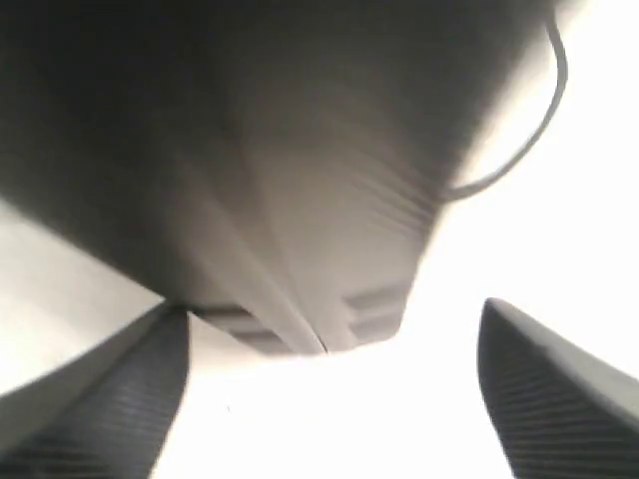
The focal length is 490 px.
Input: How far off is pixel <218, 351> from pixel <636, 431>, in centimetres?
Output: 16.6 centimetres
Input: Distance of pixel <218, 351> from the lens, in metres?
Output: 0.205 metres
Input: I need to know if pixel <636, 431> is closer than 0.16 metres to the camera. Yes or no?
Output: Yes
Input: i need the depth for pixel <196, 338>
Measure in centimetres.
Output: 20.3 centimetres
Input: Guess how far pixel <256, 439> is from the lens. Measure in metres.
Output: 0.199 metres
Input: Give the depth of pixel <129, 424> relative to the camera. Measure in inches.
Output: 3.4 inches
